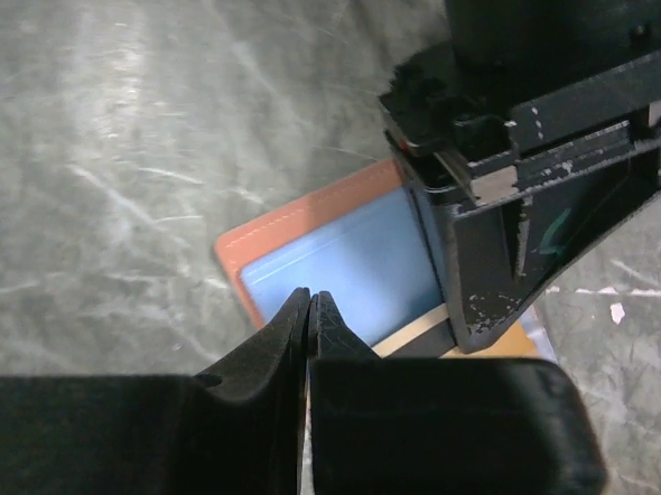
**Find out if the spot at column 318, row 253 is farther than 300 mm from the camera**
Nope.

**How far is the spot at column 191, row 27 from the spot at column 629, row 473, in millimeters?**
264 mm.

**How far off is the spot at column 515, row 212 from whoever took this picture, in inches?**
4.6 in.

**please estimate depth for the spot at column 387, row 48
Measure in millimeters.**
165 mm.

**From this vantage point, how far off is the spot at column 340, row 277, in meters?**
0.168 m.

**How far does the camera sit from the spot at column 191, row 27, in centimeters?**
15.8 cm.

